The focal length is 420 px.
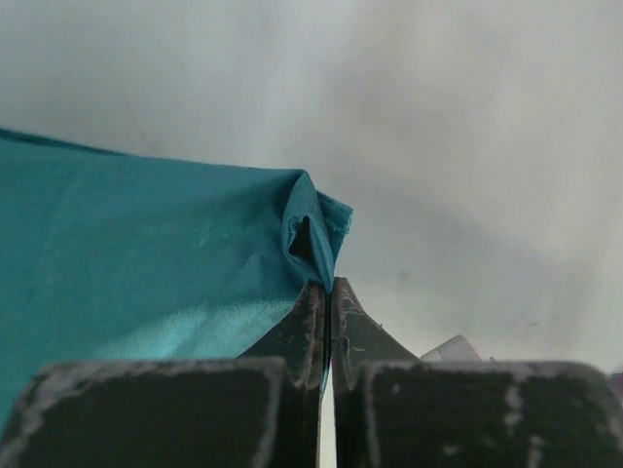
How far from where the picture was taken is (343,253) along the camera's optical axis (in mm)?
367

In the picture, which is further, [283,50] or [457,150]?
[457,150]

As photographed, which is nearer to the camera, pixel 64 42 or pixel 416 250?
pixel 64 42

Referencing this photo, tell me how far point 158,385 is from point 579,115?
22.31 inches

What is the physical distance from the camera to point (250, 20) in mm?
293

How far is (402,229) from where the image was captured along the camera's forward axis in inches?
15.39

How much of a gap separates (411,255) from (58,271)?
0.288 meters

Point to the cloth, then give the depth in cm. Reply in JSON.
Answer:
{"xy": [96, 253], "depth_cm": 27.4}

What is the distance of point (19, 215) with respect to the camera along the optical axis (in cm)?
25.6

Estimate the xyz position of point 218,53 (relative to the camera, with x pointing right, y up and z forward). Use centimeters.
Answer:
(-6.3, 12.3, 28.8)

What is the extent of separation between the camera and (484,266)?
0.453 meters

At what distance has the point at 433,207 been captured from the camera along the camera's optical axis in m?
0.402

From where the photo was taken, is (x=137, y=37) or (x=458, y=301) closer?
(x=137, y=37)

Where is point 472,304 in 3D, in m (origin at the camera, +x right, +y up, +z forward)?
(0.181, -0.079, 0.458)

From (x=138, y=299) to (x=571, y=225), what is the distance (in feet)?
1.651

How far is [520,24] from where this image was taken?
0.400 meters

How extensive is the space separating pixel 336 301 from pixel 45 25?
9.71 inches

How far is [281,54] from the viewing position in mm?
307
